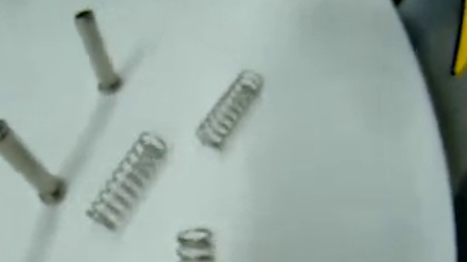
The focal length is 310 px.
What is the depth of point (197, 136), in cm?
16.0
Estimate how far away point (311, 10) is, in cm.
22.6
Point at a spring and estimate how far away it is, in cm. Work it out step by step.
Pixel: (139, 165)
Opposite edges: (100, 223), (160, 136)
Span in pixels = sqrt((160 - 100)**2 + (223 - 136)**2) = 106 px
True span ~ 5.7 cm
Distance from the camera = focal length * true span / span in pixels = 310 * 5.7 / 106 = 16.7 cm
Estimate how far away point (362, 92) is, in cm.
17.5
